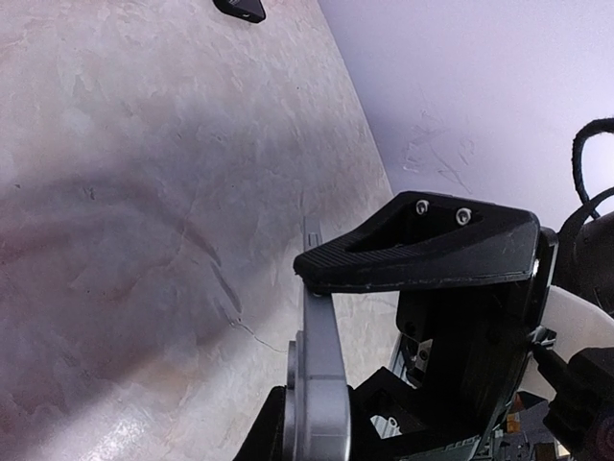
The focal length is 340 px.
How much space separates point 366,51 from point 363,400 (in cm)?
65.8

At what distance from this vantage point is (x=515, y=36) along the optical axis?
0.493m

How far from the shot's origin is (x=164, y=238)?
168 mm

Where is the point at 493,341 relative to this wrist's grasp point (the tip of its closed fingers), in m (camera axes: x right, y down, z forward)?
(0.077, -0.004, 0.029)

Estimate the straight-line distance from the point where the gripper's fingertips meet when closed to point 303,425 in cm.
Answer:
4.2

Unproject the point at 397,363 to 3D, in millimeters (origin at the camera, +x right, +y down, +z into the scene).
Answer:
(128, 188, 447)

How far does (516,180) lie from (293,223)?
0.536 metres

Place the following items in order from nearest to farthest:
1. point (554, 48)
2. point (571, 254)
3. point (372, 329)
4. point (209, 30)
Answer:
point (571, 254)
point (209, 30)
point (372, 329)
point (554, 48)

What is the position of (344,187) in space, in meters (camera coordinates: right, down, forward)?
(0.045, -0.053, 0.413)

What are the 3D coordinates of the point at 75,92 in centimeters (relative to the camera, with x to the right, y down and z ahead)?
(-11.5, -6.9, 13.0)

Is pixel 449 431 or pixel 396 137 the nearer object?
pixel 449 431

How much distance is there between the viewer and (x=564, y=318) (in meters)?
0.109

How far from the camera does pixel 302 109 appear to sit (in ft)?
1.186

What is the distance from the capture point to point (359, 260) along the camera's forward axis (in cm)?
8.8

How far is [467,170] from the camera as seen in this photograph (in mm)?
624

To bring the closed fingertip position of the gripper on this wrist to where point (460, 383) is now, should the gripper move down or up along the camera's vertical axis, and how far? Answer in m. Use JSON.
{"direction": "down", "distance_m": 0.019}

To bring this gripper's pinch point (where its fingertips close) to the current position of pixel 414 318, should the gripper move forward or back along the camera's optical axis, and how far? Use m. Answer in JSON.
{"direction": "forward", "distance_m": 0.059}

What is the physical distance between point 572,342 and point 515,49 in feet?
2.074

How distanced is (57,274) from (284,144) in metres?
0.232

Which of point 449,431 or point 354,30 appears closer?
point 449,431

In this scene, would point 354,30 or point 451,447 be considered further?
point 354,30

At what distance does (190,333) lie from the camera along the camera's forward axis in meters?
0.167

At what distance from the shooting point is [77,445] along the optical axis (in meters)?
0.095

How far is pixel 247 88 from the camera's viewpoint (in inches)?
10.63

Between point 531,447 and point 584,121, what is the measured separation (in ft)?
12.632

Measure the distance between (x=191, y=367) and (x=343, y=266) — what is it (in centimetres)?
12.0

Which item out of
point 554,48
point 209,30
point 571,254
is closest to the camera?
point 571,254
